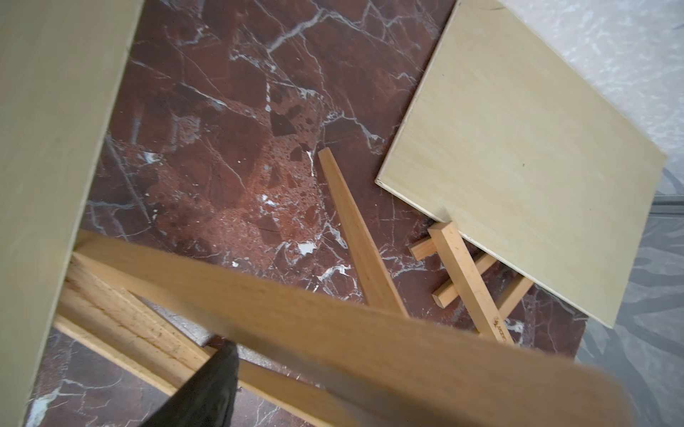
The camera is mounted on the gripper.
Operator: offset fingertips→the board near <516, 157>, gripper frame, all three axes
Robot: right 10.0 inches, up 0.2 inches, forward 10.8 inches
